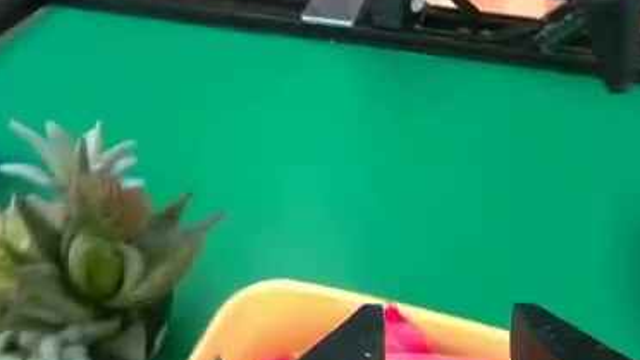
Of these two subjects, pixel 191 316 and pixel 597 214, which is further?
pixel 597 214

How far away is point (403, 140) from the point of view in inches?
17.35

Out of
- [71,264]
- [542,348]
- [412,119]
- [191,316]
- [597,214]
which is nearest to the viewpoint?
[542,348]

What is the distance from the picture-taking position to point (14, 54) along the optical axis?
1.796 ft

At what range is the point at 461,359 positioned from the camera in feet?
0.786

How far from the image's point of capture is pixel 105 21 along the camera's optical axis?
0.595 meters

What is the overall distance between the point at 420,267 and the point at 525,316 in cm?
25.3

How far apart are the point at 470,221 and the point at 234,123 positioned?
0.204 m

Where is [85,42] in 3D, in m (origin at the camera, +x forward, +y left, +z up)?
(0.564, 0.220, 0.128)

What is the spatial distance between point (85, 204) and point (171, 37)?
1.206 ft

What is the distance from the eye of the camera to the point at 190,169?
0.416 metres

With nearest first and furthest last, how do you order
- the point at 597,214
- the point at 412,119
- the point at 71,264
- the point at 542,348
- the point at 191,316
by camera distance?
the point at 542,348 < the point at 71,264 < the point at 191,316 < the point at 597,214 < the point at 412,119

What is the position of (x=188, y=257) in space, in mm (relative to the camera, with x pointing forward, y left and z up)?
(237, 54, -33)

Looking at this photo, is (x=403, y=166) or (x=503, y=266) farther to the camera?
(x=403, y=166)

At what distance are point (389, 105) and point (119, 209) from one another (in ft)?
0.926

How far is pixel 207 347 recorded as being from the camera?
0.236 metres

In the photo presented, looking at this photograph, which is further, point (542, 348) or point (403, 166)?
point (403, 166)

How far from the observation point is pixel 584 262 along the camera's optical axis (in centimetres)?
34.1

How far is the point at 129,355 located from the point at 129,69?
1.139ft

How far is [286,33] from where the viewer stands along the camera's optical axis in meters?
0.574

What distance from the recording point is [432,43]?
53.9 cm

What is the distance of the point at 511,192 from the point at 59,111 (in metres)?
0.362

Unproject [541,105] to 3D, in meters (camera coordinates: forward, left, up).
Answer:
(0.477, -0.193, 0.065)
